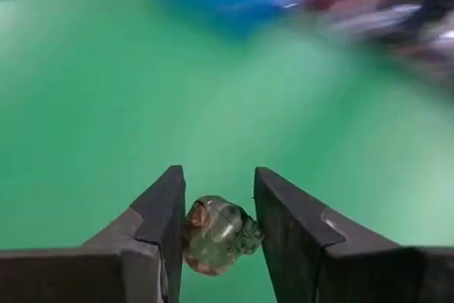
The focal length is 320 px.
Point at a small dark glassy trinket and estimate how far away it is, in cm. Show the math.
Location: (223, 234)
Opposite edges: (202, 273), (236, 205)
Size in pixels = sqrt((236 - 202)^2 + (273 - 205)^2) = 76 px
Real size: about 1.9 cm
Depth = focal length * real size / size in pixels = 320 * 1.9 / 76 = 8.0 cm
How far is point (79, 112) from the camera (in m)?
0.17
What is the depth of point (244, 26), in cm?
34.1
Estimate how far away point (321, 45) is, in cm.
36.6
